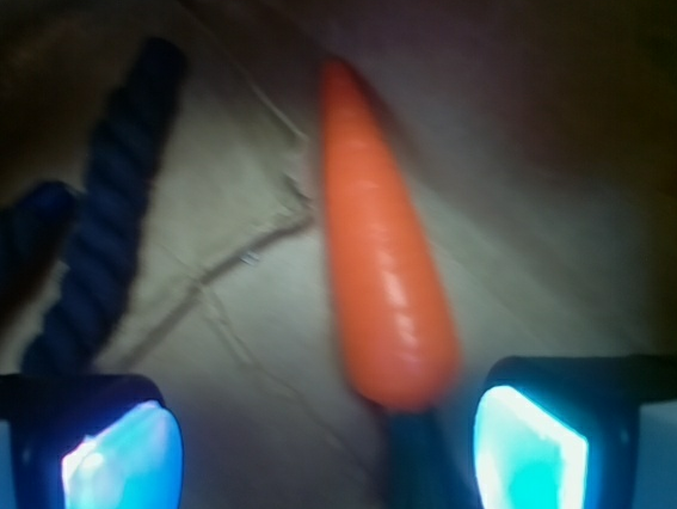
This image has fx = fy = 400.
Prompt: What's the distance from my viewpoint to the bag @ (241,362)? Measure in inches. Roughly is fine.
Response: Approximately 4 in.

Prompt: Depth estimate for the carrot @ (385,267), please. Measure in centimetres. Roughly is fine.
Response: Approximately 10 cm.

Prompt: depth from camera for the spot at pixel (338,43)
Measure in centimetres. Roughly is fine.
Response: Approximately 11 cm.

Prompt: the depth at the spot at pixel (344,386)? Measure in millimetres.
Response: Approximately 112 mm.

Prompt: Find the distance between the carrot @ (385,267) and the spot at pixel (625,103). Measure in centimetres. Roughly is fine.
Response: Approximately 6 cm.

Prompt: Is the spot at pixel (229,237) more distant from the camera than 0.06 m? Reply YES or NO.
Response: YES.

